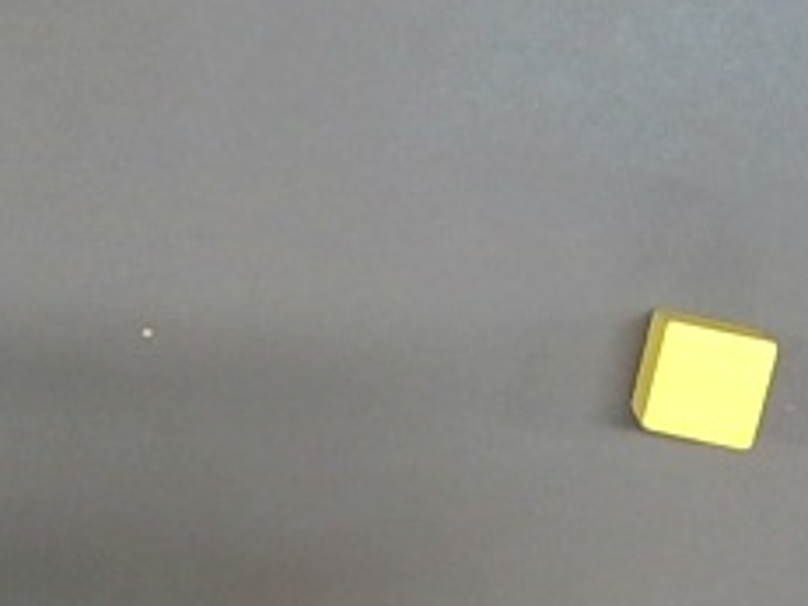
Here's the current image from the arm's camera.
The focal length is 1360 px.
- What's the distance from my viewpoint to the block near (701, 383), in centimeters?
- 59.1 centimeters
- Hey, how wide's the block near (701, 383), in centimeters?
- 5.4 centimeters
